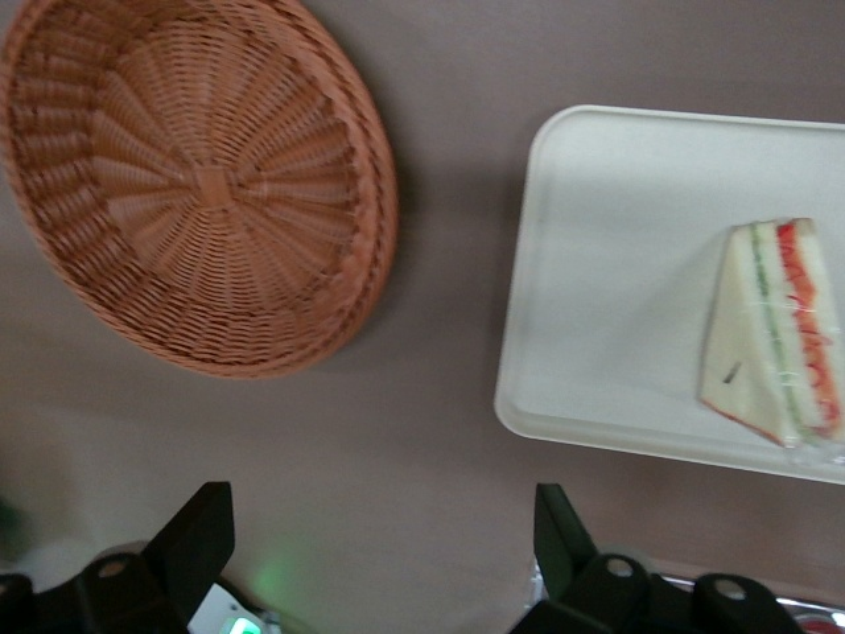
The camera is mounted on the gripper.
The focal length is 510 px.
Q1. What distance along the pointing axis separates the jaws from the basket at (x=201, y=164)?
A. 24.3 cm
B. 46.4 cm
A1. A

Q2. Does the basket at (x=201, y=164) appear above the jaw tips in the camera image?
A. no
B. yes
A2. B

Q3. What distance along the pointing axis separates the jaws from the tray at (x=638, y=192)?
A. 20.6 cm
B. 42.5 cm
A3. A

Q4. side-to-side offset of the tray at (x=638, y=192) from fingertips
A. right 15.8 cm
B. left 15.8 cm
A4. A

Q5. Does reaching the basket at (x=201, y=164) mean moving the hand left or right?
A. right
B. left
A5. B

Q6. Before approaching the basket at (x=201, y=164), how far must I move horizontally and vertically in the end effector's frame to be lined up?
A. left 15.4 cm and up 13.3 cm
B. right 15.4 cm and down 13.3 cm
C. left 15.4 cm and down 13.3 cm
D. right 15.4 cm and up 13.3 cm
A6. A

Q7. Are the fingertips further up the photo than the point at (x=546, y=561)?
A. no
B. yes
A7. B

